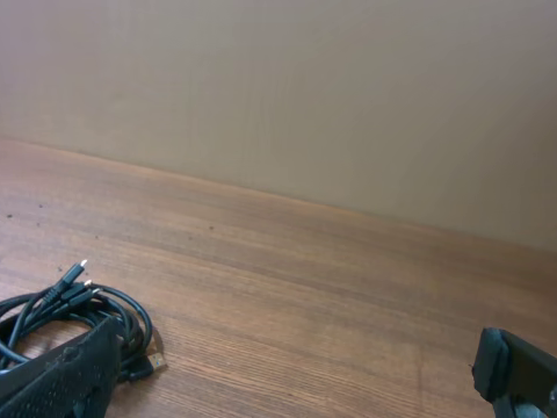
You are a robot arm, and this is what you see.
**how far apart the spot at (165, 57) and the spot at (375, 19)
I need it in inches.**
13.1 inches.

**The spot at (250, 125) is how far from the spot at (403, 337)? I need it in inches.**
15.9 inches.

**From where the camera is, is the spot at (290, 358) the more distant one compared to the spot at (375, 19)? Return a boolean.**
False

